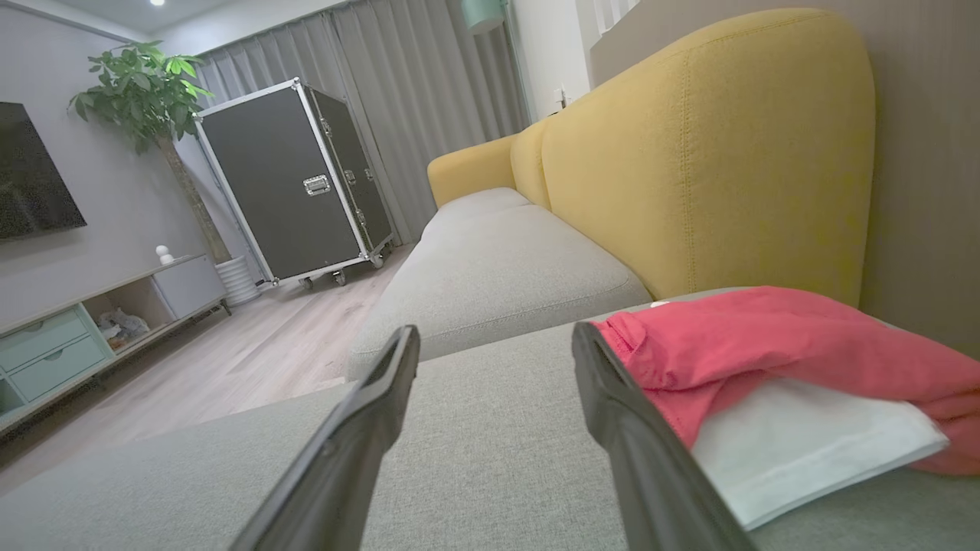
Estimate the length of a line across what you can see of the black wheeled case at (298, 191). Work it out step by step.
Physical size ≈ 119.8 cm
Edge pixels: (261, 90), (329, 274)
Apparent size = √((329 − 261)² + (274 − 90)²) = 196 px
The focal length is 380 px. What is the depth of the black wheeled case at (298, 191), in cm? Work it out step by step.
Depth = focal length × physical size / apparent size = 380 × 119.8 / 196 = 232.3 cm
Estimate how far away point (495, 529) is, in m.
0.220
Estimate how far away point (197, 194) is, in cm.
287.8
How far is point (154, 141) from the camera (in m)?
2.741
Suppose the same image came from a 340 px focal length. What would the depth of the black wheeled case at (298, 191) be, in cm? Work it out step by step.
Depth = focal length × physical size / apparent size = 340 × 119.8 / 196 = 207.8 cm
